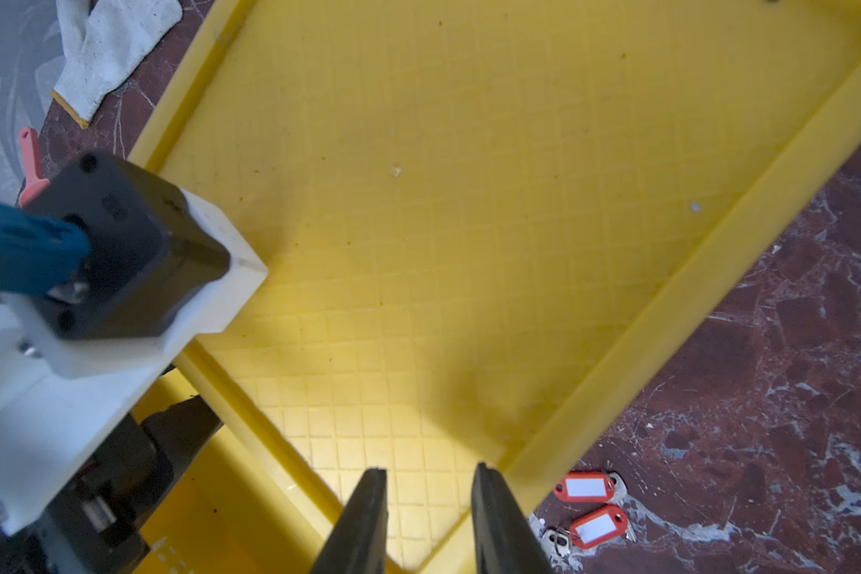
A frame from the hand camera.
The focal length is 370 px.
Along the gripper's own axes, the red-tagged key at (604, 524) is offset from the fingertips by 14.6 centimetres to the right, 22.1 centimetres down and 12.4 centimetres forward.
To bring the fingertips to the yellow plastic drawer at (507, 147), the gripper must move 2.3 centimetres to the right, 7.1 centimetres up and 5.1 centimetres forward.
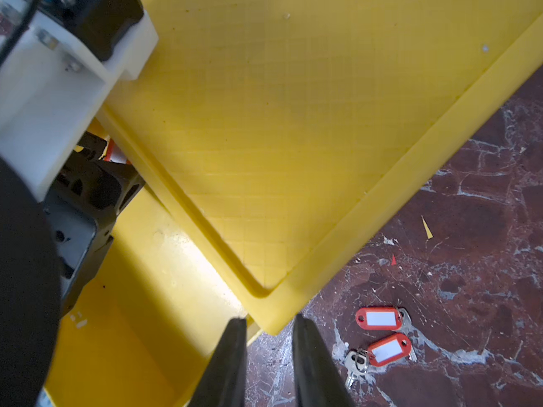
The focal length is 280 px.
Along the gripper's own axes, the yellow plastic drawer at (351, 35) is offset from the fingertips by 3.7 centimetres to the right, 8.1 centimetres up and 7.7 centimetres forward.
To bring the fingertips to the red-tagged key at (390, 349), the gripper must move 13.4 centimetres to the right, 21.7 centimetres down and 13.4 centimetres forward.
